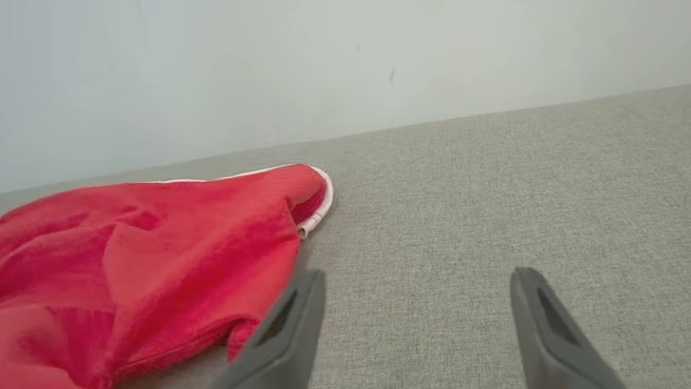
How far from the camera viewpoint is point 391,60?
537 millimetres

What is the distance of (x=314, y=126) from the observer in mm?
598

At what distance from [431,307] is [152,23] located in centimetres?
49.3

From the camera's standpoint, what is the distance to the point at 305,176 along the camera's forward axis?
303mm

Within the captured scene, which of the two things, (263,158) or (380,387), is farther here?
(263,158)

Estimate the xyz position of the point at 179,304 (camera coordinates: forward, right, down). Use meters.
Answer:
(0.228, -0.076, 0.051)

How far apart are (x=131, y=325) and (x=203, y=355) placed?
3.7cm

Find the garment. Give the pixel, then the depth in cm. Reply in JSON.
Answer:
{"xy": [110, 291], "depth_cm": 24.2}

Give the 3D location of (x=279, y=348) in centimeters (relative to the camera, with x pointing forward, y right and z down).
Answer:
(8.4, -1.2, 2.7)

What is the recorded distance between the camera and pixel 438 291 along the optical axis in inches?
8.86

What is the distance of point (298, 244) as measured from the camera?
26.6 centimetres

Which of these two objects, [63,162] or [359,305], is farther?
[63,162]

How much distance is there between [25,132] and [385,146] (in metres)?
0.53

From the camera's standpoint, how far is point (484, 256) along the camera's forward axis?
0.23 m

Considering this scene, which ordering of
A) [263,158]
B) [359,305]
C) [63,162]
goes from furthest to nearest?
1. [63,162]
2. [263,158]
3. [359,305]

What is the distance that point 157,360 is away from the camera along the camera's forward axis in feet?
0.72

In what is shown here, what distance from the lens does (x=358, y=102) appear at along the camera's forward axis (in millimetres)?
571

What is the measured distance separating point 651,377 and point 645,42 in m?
0.44
